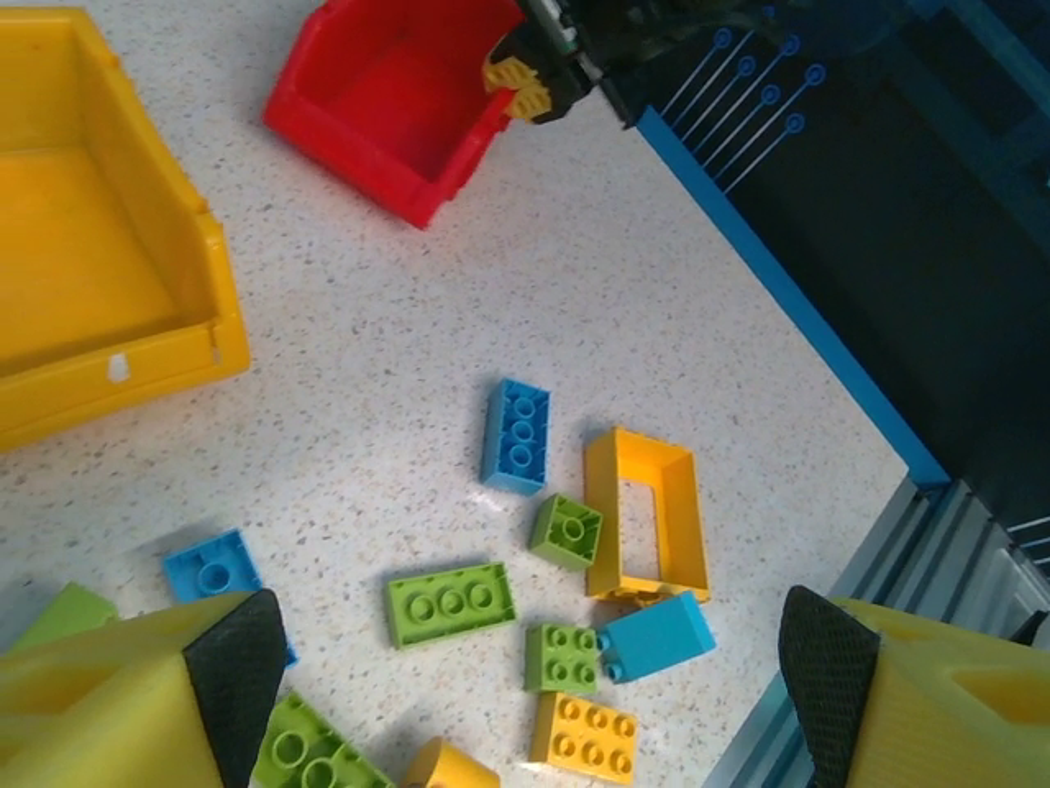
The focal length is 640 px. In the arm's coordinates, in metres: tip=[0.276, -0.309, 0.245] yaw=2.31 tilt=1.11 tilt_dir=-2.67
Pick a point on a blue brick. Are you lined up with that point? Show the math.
Blue brick: at (214, 567)
Spot straight below the gripper: (284, 732)
Offset right in the image ≈ -0.042 m
Offset up in the image ≈ 0.061 m
Image right, in the arm's axes = (cos(yaw), sin(yaw)) = (cos(2.31), sin(2.31)) = (-0.674, 0.739)
Image up, in the arm's axes = (-sin(yaw), cos(yaw)) = (-0.739, -0.674)
Move = offset right × image right + offset up × image up = -0.042 × (-0.674, 0.739) + 0.061 × (-0.739, -0.674) = (-0.017, -0.072) m
Goal = tip + move = (0.276, -0.309) + (-0.017, -0.072) = (0.259, -0.381) m
Length of the move = √((-0.017)² + (-0.072)²) = 0.074 m
Lined up (within 0.02 m)? 0.074 ≥ 0.02, so no
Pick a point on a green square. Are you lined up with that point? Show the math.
Green square: at (566, 529)
Spot straight below the gripper: (284, 732)
Offset right in the image ≈ 0.135 m
Offset up in the image ≈ 0.112 m
Image right, in the arm's axes = (cos(yaw), sin(yaw)) = (cos(2.31), sin(2.31)) = (-0.674, 0.739)
Image up, in the arm's axes = (-sin(yaw), cos(yaw)) = (-0.739, -0.674)
Move = offset right × image right + offset up × image up = 0.135 × (-0.674, 0.739) + 0.112 × (-0.739, -0.674) = (-0.174, 0.024) m
Goal = tip + move = (0.276, -0.309) + (-0.174, 0.024) = (0.102, -0.285) m
Length of the move = √((-0.174)² + 0.024²) = 0.176 m
Lined up (within 0.02 m)? 0.176 ≥ 0.02, so no
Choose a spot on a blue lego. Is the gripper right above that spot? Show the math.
Blue lego: at (661, 636)
Spot straight below the gripper: (284, 732)
Offset right in the image ≈ 0.180 m
Offset up in the image ≈ 0.054 m
Image right, in the arm's axes = (cos(yaw), sin(yaw)) = (cos(2.31), sin(2.31)) = (-0.674, 0.739)
Image up, in the arm's axes = (-sin(yaw), cos(yaw)) = (-0.739, -0.674)
Move = offset right × image right + offset up × image up = 0.180 × (-0.674, 0.739) + 0.054 × (-0.739, -0.674) = (-0.161, 0.097) m
Goal = tip + move = (0.276, -0.309) + (-0.161, 0.097) = (0.115, -0.212) m
Length of the move = √((-0.161)² + 0.097²) = 0.188 m
Lined up (within 0.02 m)? 0.188 ≥ 0.02, so no
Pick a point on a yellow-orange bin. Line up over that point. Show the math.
Yellow-orange bin: at (118, 296)
Spot straight below the gripper: (284, 732)
Offset right in the image ≈ -0.119 m
Offset up in the image ≈ 0.190 m
Image right, in the arm's axes = (cos(yaw), sin(yaw)) = (cos(2.31), sin(2.31)) = (-0.674, 0.739)
Image up, in the arm's axes = (-sin(yaw), cos(yaw)) = (-0.739, -0.674)
Move = offset right × image right + offset up × image up = -0.119 × (-0.674, 0.739) + 0.190 × (-0.739, -0.674) = (-0.060, -0.216) m
Goal = tip + move = (0.276, -0.309) + (-0.060, -0.216) = (0.216, -0.525) m
Length of the move = √((-0.060)² + (-0.216)²) = 0.224 m
Lined up to begin with (within 0.02 m)? 0.224 ≥ 0.02, so no
